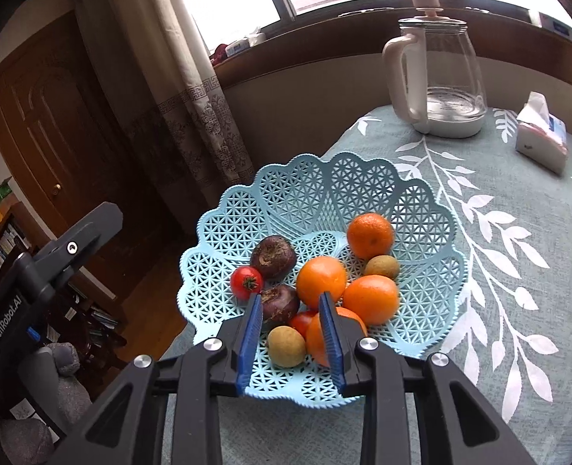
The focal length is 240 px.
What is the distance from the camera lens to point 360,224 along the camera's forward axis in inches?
7.26

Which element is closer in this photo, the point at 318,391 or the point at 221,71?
the point at 318,391

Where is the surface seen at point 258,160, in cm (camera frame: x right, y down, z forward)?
(-12.4, -31.8, 101.8)

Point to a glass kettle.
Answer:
(440, 68)

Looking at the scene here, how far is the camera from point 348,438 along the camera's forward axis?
11.0 cm

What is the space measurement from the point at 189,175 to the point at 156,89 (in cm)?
53.1

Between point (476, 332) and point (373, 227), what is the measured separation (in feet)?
0.399

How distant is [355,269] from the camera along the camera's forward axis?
0.198m

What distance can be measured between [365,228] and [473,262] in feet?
0.349

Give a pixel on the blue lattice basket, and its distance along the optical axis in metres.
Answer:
(324, 192), 0.238 metres

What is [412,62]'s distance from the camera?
8.85 inches

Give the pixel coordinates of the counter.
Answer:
(525,223)

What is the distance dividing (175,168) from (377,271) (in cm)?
128.5

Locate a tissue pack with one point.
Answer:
(542, 142)

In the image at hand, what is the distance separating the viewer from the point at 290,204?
24.3 cm

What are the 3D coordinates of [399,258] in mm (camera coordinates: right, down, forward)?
(96, 22, 186)

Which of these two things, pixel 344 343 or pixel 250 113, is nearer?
pixel 344 343

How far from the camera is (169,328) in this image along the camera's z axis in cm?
115.6

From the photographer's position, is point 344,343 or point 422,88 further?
point 422,88

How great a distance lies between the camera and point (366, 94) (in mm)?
532

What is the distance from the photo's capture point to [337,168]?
0.748 feet
